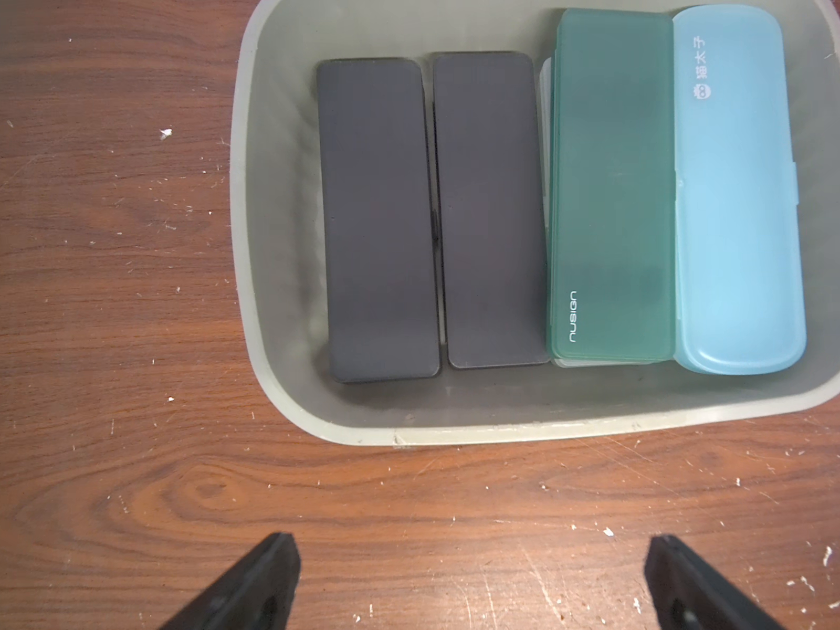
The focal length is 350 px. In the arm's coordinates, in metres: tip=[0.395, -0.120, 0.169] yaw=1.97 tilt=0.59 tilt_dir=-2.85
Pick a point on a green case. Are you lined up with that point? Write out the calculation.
Green case: at (612, 73)
Spot straight below the gripper: (455, 436)
Gap right in the picture ≈ 0.094 m
Gap up in the picture ≈ 0.212 m
Picture right, in the arm's axes = (cos(yaw), sin(yaw)) = (cos(1.97), sin(1.97)) = (-0.389, 0.921)
Picture up, in the arm's axes = (-sin(yaw), cos(yaw)) = (-0.921, -0.389)
Move = gap right × picture right + gap up × picture up = 0.094 × (-0.389, 0.921) + 0.212 × (-0.921, -0.389) = (-0.232, 0.004) m
Goal = tip + move = (0.395, -0.120) + (-0.232, 0.004) = (0.163, -0.116) m
Distance to move = √((-0.232)² + 0.004²) = 0.232 m
Lined up (within 0.02 m)? 0.232 ≥ 0.02, so no
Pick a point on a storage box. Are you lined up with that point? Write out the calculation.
Storage box: at (535, 388)
Spot straight below the gripper: (455, 436)
Gap right in the picture ≈ 0.055 m
Gap up in the picture ≈ 0.032 m
Picture right, in the arm's axes = (cos(yaw), sin(yaw)) = (cos(1.97), sin(1.97)) = (-0.389, 0.921)
Picture up, in the arm's axes = (-sin(yaw), cos(yaw)) = (-0.921, -0.389)
Move = gap right × picture right + gap up × picture up = 0.055 × (-0.389, 0.921) + 0.032 × (-0.921, -0.389) = (-0.051, 0.038) m
Goal = tip + move = (0.395, -0.120) + (-0.051, 0.038) = (0.344, -0.082) m
Distance to move = √((-0.051)² + 0.038²) = 0.064 m
Lined up (within 0.02 m)? 0.064 ≥ 0.02, so no
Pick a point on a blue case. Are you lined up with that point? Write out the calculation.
Blue case: at (742, 322)
Spot straight below the gripper: (455, 436)
Gap right in the picture ≈ 0.172 m
Gap up in the picture ≈ 0.070 m
Picture right, in the arm's axes = (cos(yaw), sin(yaw)) = (cos(1.97), sin(1.97)) = (-0.389, 0.921)
Picture up, in the arm's axes = (-sin(yaw), cos(yaw)) = (-0.921, -0.389)
Move = gap right × picture right + gap up × picture up = 0.172 × (-0.389, 0.921) + 0.070 × (-0.921, -0.389) = (-0.131, 0.131) m
Goal = tip + move = (0.395, -0.120) + (-0.131, 0.131) = (0.264, 0.011) m
Distance to move = √((-0.131)² + 0.131²) = 0.185 m
Lined up (within 0.02 m)? 0.185 ≥ 0.02, so no
